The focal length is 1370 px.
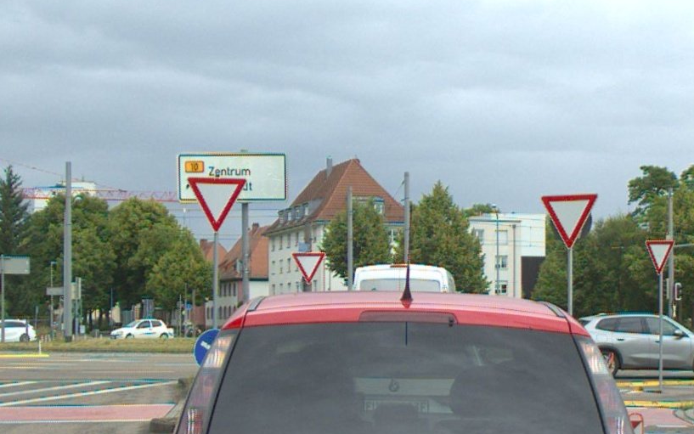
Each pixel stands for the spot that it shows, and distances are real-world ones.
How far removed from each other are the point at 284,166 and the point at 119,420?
4905 mm

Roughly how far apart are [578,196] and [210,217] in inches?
202

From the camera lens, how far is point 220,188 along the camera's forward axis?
62.8 ft

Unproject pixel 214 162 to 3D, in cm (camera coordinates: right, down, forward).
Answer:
(-222, -87, 2333)

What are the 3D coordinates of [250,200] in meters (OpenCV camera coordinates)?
(-1.63, -0.27, 23.34)

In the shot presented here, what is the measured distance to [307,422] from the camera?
4.10 m

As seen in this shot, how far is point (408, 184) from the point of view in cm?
7435

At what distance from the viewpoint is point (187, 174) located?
2323 centimetres

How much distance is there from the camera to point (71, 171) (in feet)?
228

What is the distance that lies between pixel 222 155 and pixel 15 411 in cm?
630

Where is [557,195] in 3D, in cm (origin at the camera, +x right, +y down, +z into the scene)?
(299, -29, 1940)

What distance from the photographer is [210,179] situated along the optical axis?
19.2 metres

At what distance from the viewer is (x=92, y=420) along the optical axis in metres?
22.3

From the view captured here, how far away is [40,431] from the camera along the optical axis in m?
20.1

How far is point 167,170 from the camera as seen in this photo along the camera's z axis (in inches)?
915
